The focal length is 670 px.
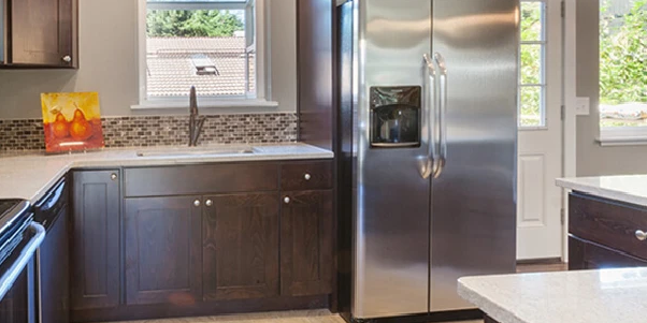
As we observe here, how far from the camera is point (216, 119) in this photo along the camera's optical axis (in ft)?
13.1

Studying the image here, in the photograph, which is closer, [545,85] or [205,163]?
[205,163]

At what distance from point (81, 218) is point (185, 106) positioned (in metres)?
0.99

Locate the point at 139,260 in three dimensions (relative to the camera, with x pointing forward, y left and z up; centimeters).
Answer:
(330, 90, -48)

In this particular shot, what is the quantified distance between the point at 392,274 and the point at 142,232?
1.24 meters

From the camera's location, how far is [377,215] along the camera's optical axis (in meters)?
3.21

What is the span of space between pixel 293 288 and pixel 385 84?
114 cm

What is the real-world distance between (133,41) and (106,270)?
4.45ft

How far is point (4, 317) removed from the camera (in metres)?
1.58

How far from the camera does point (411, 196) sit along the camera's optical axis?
3.23 m

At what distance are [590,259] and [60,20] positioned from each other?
2845 millimetres

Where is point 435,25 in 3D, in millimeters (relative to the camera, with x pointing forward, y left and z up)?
(3177, -538, 654)

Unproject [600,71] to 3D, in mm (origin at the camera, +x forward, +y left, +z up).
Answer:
(4333, -1818, 593)

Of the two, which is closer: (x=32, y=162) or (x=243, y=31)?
(x=32, y=162)

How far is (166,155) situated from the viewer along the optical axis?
3667 millimetres

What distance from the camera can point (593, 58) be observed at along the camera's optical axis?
169 inches

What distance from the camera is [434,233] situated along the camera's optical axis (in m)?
3.26

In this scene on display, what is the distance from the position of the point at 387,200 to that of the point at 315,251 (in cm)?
50

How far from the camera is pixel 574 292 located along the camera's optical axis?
100 cm

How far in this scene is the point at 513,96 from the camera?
3.29 metres

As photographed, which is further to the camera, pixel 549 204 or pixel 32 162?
pixel 549 204
